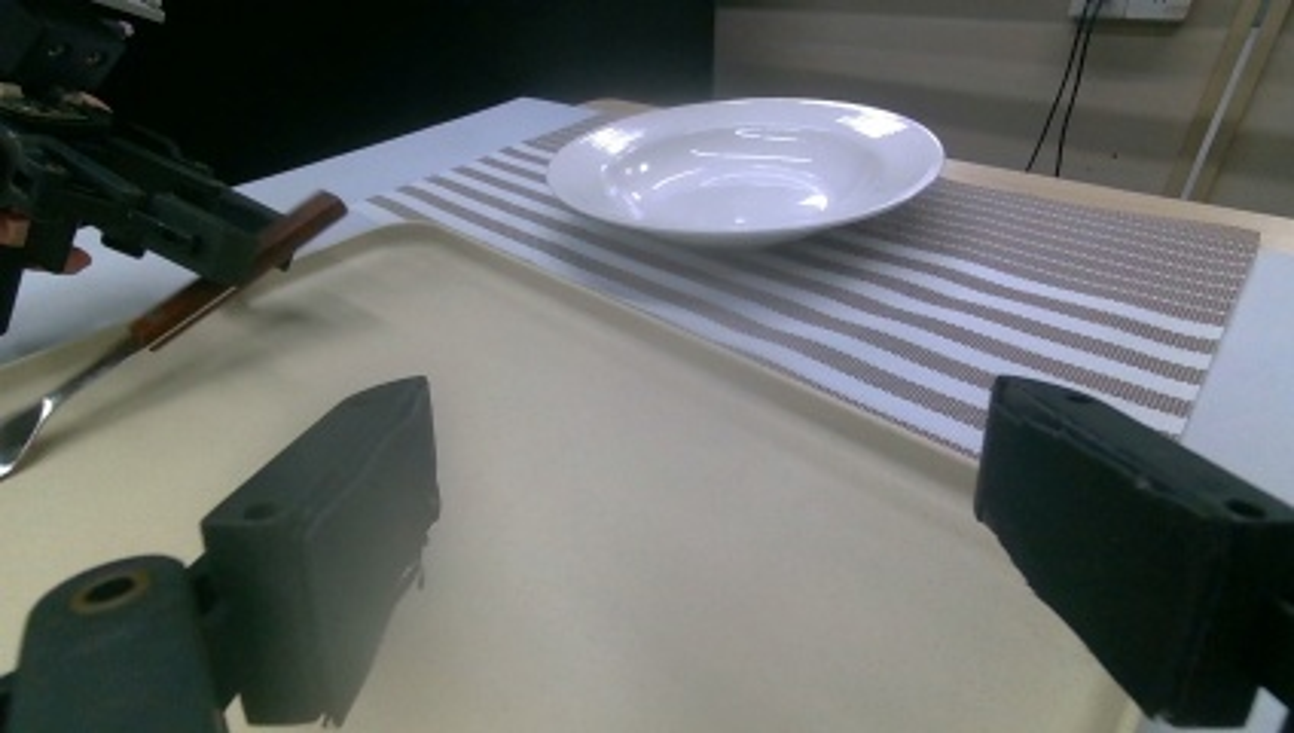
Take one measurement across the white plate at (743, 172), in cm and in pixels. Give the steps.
Actual size ~ 20.0 cm
Opposite edges: (550, 172), (938, 172)
Apparent size = 938 - 550 = 388 px
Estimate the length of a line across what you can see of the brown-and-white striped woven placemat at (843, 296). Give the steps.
Actual size ~ 43.8 cm
Opposite edges: (366, 215), (1209, 359)
Apparent size = sqrt((1209 - 366)**2 + (359 - 215)**2) = 855 px
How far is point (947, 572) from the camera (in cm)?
17.3
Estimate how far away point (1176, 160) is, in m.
1.187
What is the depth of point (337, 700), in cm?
6.7
